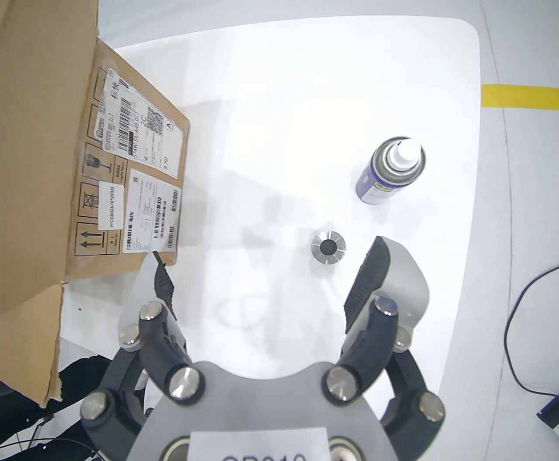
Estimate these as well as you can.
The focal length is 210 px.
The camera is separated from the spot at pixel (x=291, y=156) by 11.6 in.
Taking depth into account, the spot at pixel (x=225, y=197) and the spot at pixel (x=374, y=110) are 9.6 in apart.
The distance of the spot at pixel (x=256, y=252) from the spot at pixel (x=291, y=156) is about 5.7 in.
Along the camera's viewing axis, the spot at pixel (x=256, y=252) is 12.2 in out.
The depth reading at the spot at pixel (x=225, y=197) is 12.6 in.
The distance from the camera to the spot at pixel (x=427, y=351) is 10.0 in.
